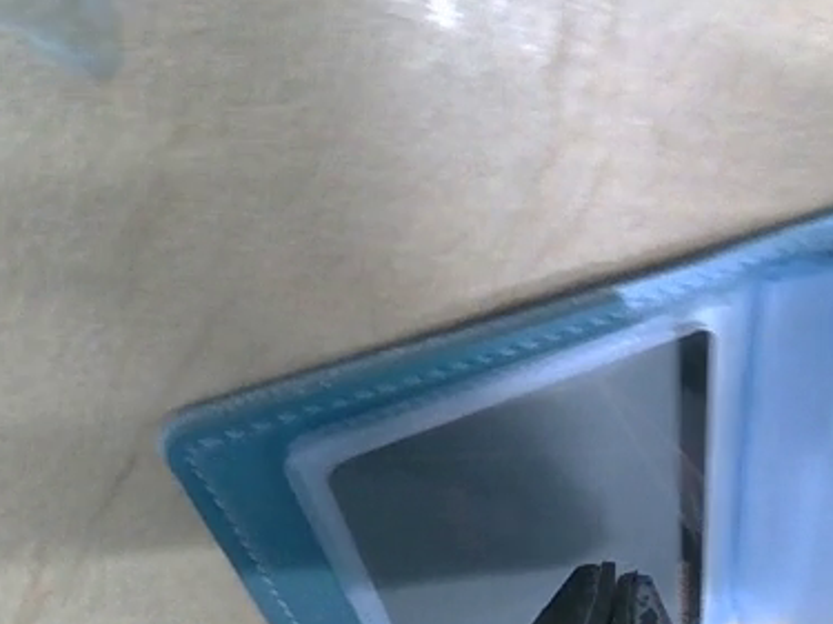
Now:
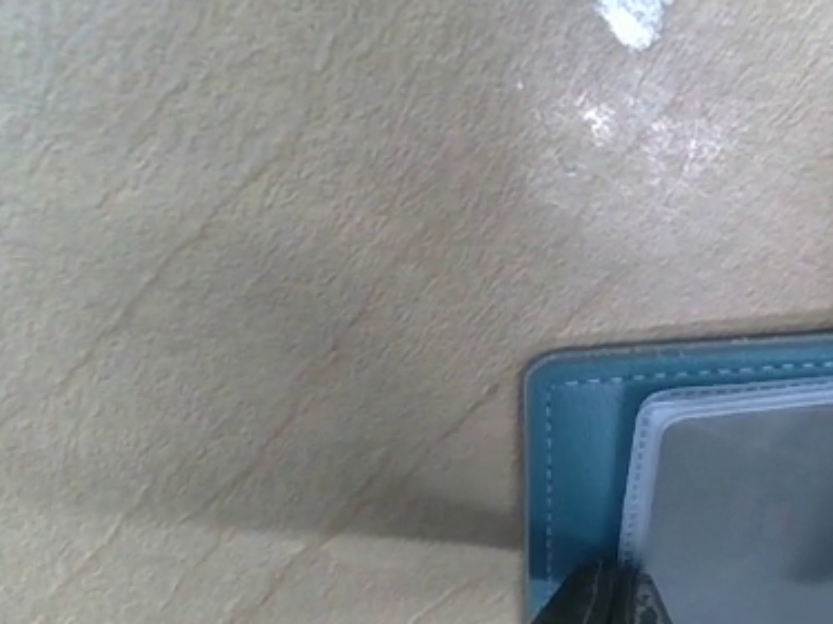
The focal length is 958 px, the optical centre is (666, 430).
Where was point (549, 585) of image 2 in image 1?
[295, 622]
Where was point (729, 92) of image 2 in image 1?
[248, 98]
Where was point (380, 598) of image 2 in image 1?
out of view
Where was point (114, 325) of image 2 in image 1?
out of view
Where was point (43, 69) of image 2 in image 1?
out of view
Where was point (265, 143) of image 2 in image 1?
out of view
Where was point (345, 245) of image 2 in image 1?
out of view
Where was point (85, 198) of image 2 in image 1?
out of view
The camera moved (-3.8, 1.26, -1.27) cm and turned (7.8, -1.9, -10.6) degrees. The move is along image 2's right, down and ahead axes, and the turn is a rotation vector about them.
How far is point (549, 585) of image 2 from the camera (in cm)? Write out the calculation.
In image 1: (295, 622)
Lens distortion: small
Without the rotation = (295, 622) rotated by (-7.8, 1.9, 10.6) degrees = (278, 687)
Shift in x = 278 − 549 = -271 px
Pixels from centre = 278 − 666 = -388 px
Depth = (focal length × move right − pixels from centre × move ahead) / shift = (958 × (-3.8) − (-388) × (-1.27)) / (-271) = (-3640.4 − 492.76) / (-271) = -4133.16 / (-271) = 15.3 cm
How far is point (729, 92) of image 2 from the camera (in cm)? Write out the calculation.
In image 1: (248, 98)
Lens distortion: small
Without the rotation = (248, 98) rotated by (-7.8, 1.9, 10.6) degrees = (354, 177)
Shift in x = 354 − 729 = -375 px
Pixels from centre = 354 − 666 = -312 px
Depth = (focal length × move right − pixels from centre × move ahead) / shift = (958 × (-3.8) − (-312) × (-1.27)) / (-375) = (-3640.4 − 396.24) / (-375) = -4036.64 / (-375) = 10.8 cm
